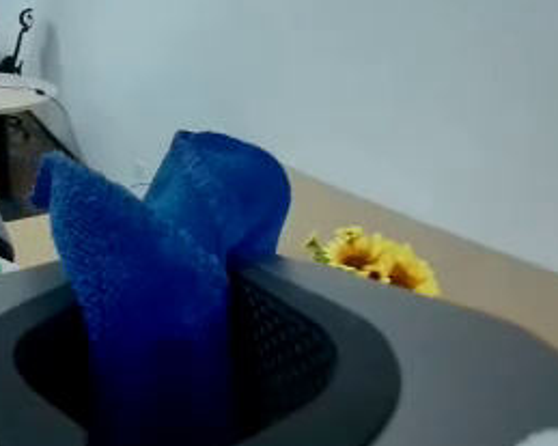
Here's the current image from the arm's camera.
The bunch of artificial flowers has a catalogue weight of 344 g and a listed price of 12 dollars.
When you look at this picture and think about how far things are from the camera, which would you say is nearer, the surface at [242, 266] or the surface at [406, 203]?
The surface at [242, 266]

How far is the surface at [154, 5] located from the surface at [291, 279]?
147.6 cm

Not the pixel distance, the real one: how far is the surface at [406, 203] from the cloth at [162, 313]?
84.9 cm

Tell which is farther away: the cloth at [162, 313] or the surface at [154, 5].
The surface at [154, 5]

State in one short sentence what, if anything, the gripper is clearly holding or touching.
No gripper fingers are clearly visible, so I can't tell that it is holding anything.

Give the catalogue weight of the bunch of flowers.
344 g

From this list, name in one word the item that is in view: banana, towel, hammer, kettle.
Towel

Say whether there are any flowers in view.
Yes, there are flowers.

